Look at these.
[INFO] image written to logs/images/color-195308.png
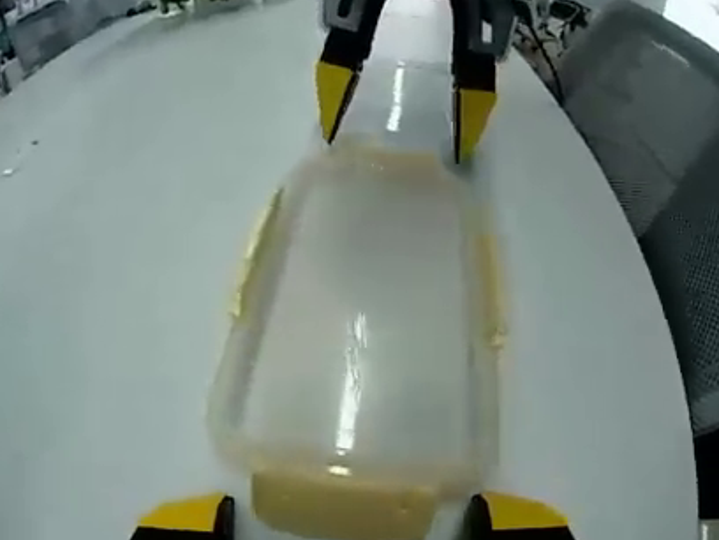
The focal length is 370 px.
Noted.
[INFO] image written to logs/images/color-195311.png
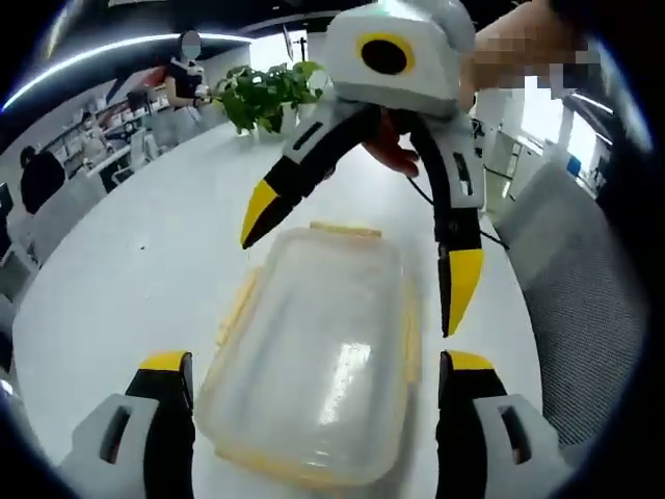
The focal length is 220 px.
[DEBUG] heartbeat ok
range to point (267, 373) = 16.4 cm
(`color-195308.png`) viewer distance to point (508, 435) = 12.8 cm
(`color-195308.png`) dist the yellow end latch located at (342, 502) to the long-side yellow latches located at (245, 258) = 12.3 cm
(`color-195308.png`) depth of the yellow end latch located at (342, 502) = 10.4 cm
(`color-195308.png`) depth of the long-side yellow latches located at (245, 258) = 18.1 cm
